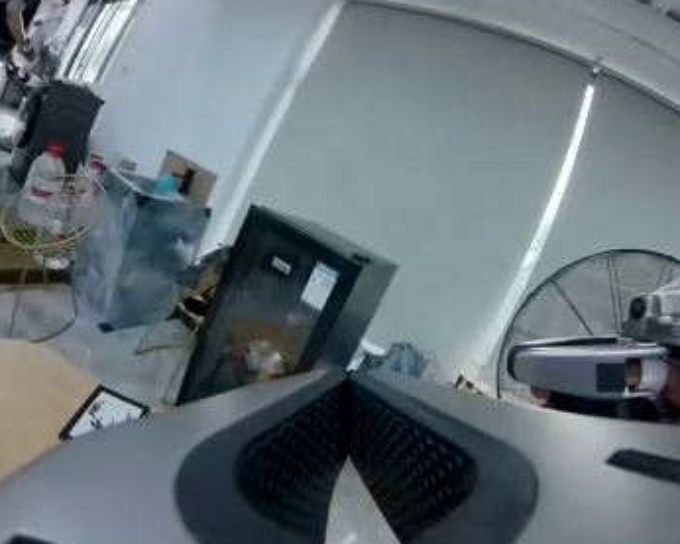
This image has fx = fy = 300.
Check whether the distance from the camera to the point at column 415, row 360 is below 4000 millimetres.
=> yes
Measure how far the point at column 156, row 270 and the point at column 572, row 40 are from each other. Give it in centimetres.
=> 275.1
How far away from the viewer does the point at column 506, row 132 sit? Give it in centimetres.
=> 135.4
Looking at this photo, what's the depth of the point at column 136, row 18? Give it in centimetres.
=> 212.0
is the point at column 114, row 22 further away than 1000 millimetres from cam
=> yes
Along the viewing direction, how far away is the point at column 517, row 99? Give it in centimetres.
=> 130.9
